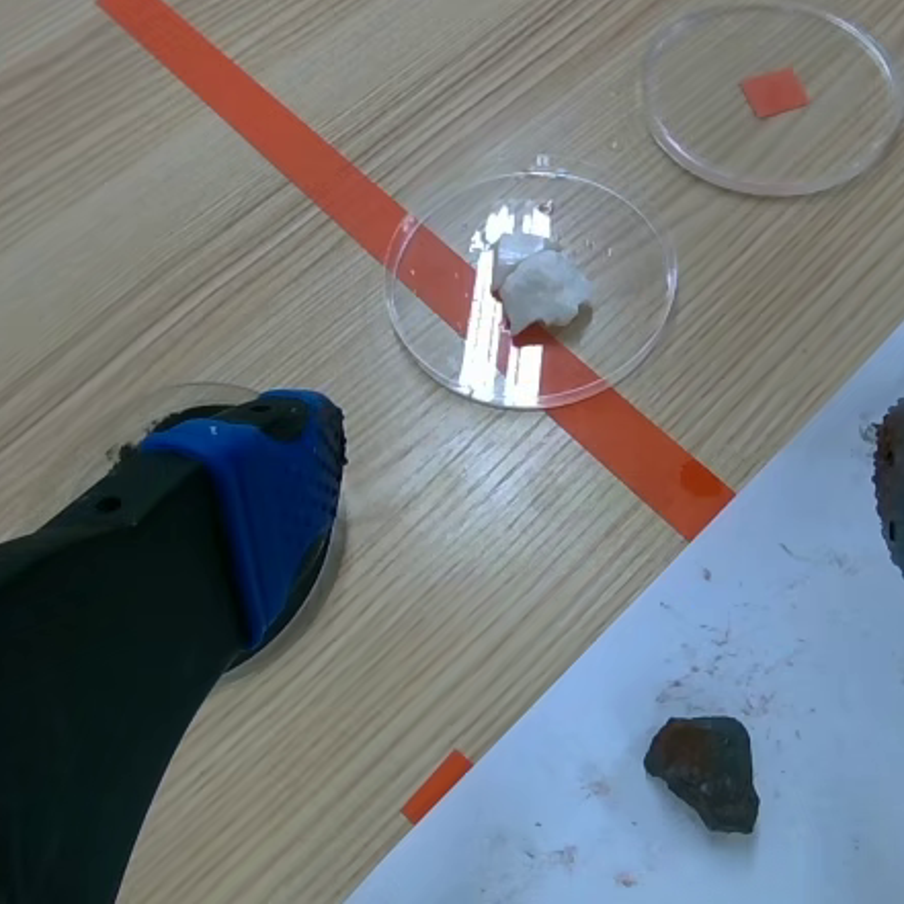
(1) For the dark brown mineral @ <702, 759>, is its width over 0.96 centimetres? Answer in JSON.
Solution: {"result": true}
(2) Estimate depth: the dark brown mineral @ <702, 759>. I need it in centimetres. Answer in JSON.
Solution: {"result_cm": 18.6}
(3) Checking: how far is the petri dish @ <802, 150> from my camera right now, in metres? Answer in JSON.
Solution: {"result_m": 0.278}
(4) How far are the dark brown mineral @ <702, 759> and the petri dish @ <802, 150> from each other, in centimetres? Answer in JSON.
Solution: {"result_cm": 20.3}
